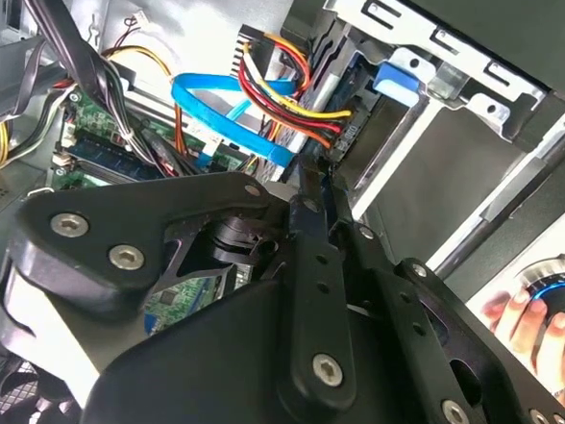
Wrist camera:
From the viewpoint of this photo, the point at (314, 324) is 7.1 cm away.
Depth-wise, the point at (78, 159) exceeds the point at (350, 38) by 14.9 cm.
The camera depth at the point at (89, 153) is 29.2 cm.
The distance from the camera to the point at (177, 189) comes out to 9.5 cm.
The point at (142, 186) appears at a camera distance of 9.0 cm.
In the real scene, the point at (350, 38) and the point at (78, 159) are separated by 24.7 cm, point to point.
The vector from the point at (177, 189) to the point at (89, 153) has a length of 23.5 cm.
